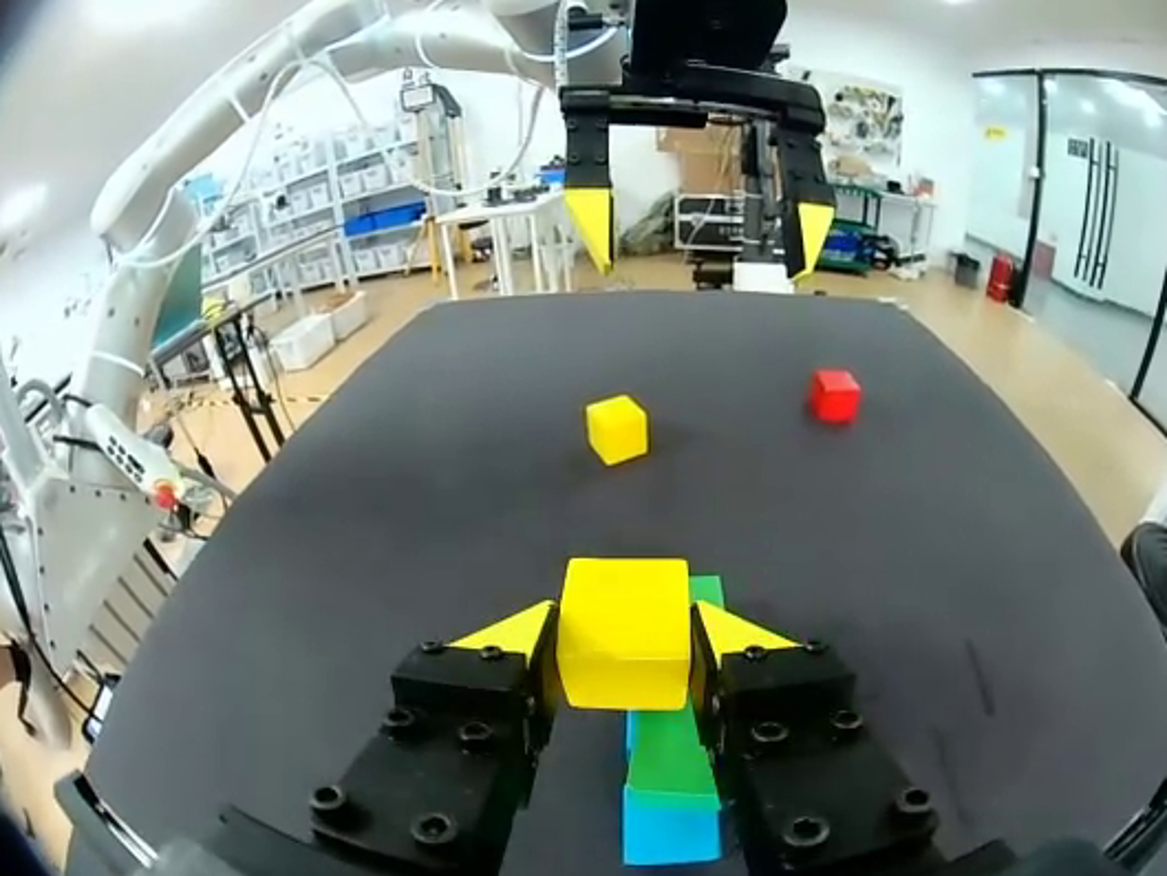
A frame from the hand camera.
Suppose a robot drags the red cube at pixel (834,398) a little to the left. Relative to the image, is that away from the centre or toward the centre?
Toward the centre
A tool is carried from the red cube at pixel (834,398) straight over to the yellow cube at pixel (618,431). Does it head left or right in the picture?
Left
